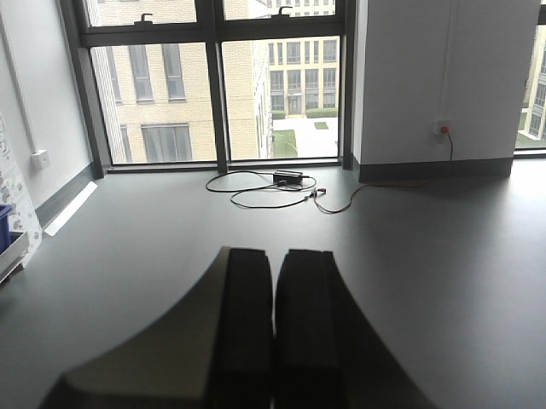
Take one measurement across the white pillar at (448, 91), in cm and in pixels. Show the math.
Physical size ~ 96.0 cm
Edges: (356, 91), (524, 91)
Apparent size = 524 - 356 = 168 px
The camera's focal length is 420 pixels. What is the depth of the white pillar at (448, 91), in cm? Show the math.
Depth = focal length * physical size / apparent size = 420 * 96.0 / 168 = 240.0 cm
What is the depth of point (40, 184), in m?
2.37
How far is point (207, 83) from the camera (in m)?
2.80
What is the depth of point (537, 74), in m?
3.12
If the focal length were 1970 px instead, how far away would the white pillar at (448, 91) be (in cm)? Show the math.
Depth = focal length * physical size / apparent size = 1970 * 96.0 / 168 = 1125.7 cm
